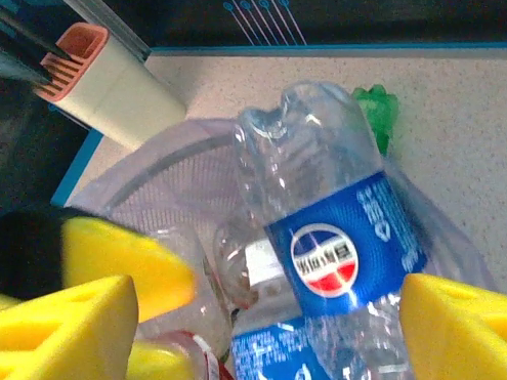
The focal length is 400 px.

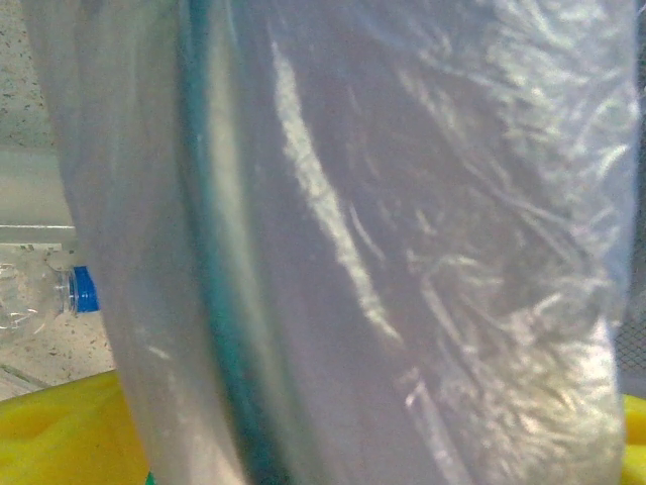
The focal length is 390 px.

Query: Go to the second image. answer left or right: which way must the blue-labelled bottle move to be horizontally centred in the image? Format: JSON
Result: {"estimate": "right"}
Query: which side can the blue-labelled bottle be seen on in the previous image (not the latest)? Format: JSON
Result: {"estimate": "right"}
